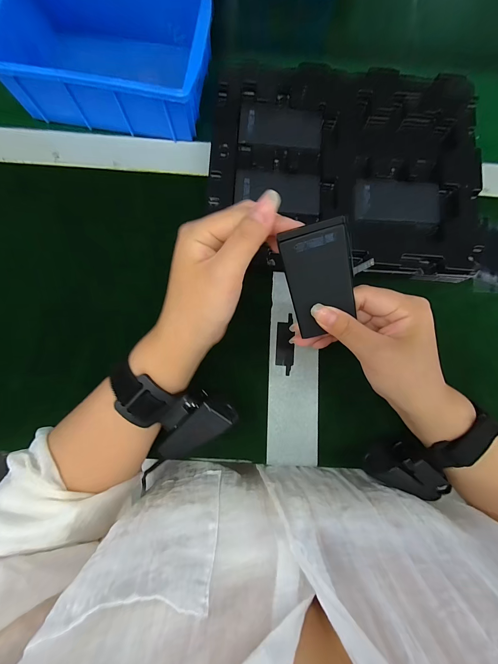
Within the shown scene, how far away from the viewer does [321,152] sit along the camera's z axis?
29.0 centimetres

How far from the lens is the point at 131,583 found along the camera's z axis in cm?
15.6

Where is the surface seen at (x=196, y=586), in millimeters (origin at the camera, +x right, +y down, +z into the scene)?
(-31, 150, 163)

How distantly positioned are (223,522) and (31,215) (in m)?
0.36

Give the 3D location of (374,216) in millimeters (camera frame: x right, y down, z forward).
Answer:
(129, -118, 282)

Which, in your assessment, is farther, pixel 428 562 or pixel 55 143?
pixel 55 143

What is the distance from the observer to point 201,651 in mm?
137

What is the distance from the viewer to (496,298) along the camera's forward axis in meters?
0.30

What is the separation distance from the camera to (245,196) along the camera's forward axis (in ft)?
0.92

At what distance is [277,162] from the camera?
0.955 ft

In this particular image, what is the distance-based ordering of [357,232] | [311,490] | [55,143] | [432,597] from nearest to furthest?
[432,597]
[311,490]
[357,232]
[55,143]

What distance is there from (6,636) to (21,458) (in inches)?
3.87

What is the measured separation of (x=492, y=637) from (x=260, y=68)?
19.37 inches

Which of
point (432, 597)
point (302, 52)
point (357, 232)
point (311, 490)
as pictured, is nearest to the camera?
point (432, 597)

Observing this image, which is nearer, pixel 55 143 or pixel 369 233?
pixel 369 233

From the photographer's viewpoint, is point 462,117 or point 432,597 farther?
point 462,117

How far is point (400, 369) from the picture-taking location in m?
0.19

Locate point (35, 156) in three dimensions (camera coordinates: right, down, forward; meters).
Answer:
(-0.241, -0.198, 0.312)

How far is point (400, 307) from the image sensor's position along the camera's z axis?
0.656ft

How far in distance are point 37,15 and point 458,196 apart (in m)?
0.50

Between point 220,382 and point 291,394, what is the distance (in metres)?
0.07

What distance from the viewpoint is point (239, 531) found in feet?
0.65

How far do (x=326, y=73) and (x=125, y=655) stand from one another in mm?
489
